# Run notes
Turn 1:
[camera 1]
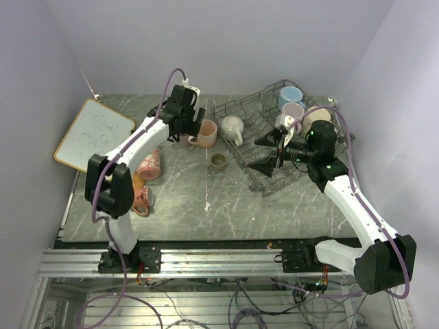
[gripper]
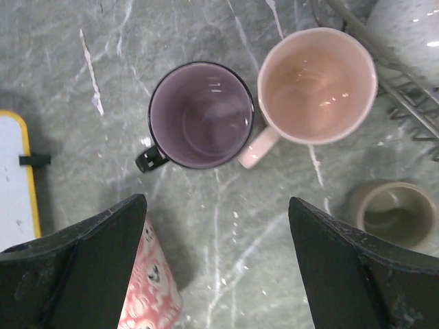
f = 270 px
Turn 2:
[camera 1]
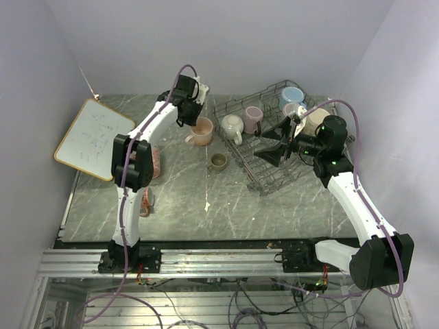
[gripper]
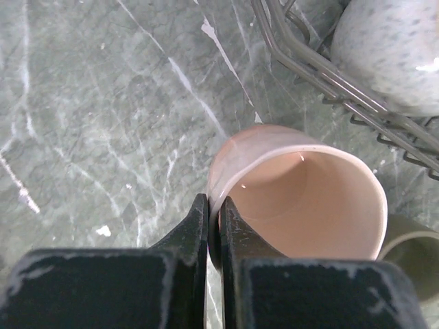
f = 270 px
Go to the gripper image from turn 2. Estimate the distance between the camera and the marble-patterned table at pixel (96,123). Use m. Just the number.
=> 0.237
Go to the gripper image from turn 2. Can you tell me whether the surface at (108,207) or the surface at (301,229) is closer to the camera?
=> surface at (301,229)
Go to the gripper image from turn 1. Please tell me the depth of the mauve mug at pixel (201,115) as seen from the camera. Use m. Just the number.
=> 0.302
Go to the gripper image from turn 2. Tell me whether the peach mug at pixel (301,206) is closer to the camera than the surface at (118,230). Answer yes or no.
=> yes
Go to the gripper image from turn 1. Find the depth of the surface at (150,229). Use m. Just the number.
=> 0.287
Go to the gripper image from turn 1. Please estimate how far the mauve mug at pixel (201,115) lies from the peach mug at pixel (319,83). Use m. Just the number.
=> 0.126
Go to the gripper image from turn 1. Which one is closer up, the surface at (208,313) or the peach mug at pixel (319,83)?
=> peach mug at pixel (319,83)
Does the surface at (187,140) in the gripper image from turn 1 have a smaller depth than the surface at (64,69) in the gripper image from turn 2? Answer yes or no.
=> no
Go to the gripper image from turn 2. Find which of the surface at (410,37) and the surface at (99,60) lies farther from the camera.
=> surface at (99,60)
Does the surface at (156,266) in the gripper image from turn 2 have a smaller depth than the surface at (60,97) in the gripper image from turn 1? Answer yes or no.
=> yes
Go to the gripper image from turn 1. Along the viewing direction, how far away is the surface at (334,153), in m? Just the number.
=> 0.288
